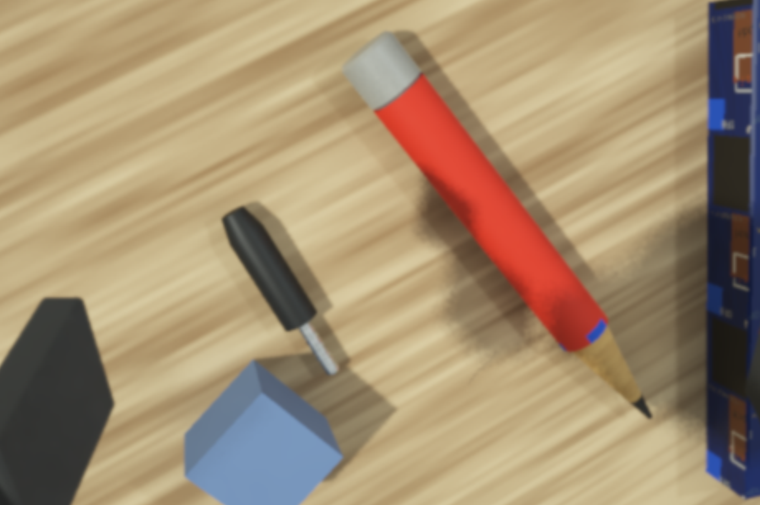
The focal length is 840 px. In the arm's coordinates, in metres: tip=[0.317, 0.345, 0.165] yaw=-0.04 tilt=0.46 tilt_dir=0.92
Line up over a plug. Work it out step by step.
Plug: at (275, 279)
Going straight down, the gripper lands at: (309, 222)
Gap right in the image: about -0.012 m
Gap up in the image: about -0.012 m
Image right, in the arm's axes = (cos(yaw), sin(yaw)) = (cos(-0.04), sin(-0.04)) = (0.999, -0.040)
Image up, in the arm's axes = (-sin(yaw), cos(yaw)) = (0.040, 0.999)
Move = gap right * image right + gap up * image up = -0.012 * (0.999, -0.040) + (-0.012) * (0.040, 0.999) = (-0.012, -0.012) m
New position = tip + move = (0.317, 0.345) + (-0.012, -0.012) = (0.305, 0.333) m
Distance to move = sqrt((-0.012)^2 + (-0.012)^2) = 0.017 m
Lined up to begin with (within 0.02 m)? 0.017 < 0.02, so yes
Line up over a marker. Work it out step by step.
Marker: at (488, 207)
Going straight down, the gripper lands at: (309, 222)
Gap right in the image: about 0.046 m
Gap up in the image: about 0.004 m
Image right, in the arm's axes = (cos(yaw), sin(yaw)) = (cos(-0.04), sin(-0.04)) = (0.999, -0.040)
Image up, in the arm's axes = (-sin(yaw), cos(yaw)) = (0.040, 0.999)
Move = gap right * image right + gap up * image up = 0.046 * (0.999, -0.040) + 0.004 * (0.040, 0.999) = (0.046, 0.002) m
New position = tip + move = (0.317, 0.345) + (0.046, 0.002) = (0.363, 0.347) m
Distance to move = sqrt(0.046^2 + 0.002^2) = 0.046 m
Lined up to begin with (within 0.02 m)? 0.046 >= 0.02, so no
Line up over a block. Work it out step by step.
Block: at (260, 449)
Going straight down, the gripper lands at: (309, 222)
Gap right in the image: about -0.020 m
Gap up in the image: about -0.053 m
Image right, in the arm's axes = (cos(yaw), sin(yaw)) = (cos(-0.04), sin(-0.04)) = (0.999, -0.040)
Image up, in the arm's axes = (-sin(yaw), cos(yaw)) = (0.040, 0.999)
Move = gap right * image right + gap up * image up = -0.020 * (0.999, -0.040) + (-0.053) * (0.040, 0.999) = (-0.022, -0.052) m
New position = tip + move = (0.317, 0.345) + (-0.022, -0.052) = (0.295, 0.293) m
Distance to move = sqrt((-0.022)^2 + (-0.052)^2) = 0.056 m
Lined up to begin with (within 0.02 m)? 0.056 >= 0.02, so no
